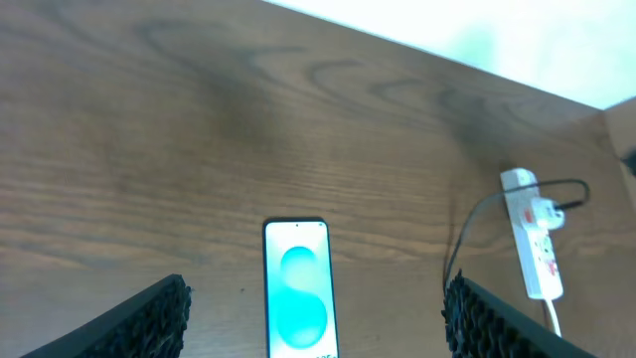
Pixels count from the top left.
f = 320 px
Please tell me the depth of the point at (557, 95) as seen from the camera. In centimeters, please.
Around 72.4 cm
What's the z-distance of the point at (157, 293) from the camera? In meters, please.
Around 0.079 m
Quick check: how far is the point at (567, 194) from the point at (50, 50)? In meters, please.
Around 0.829 m
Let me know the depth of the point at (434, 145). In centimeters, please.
Around 50.2 cm
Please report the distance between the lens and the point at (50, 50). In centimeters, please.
Around 30.8 cm
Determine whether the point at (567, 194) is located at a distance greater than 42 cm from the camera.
Yes
